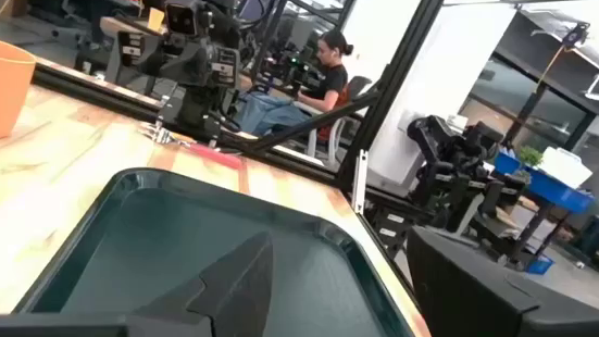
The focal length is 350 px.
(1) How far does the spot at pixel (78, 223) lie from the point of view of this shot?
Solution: Somewhere near 326 millimetres.
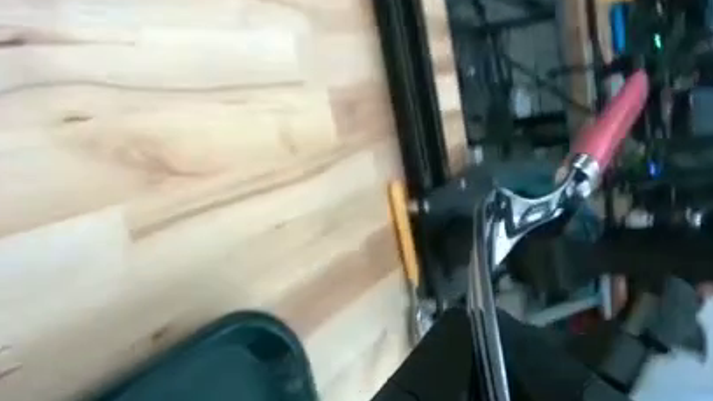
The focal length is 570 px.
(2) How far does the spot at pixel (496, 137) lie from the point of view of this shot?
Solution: Somewhere near 2890 millimetres.
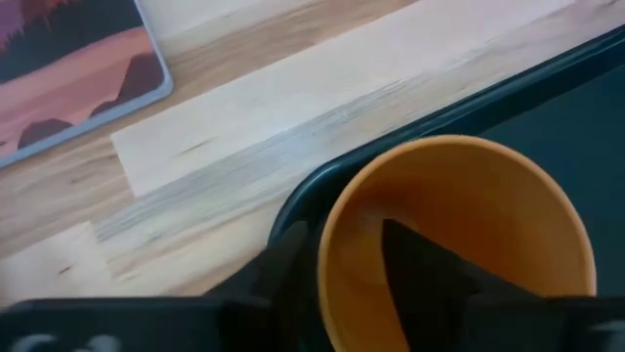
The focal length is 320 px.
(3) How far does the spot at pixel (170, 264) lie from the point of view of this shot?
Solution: Somewhere near 197 millimetres.
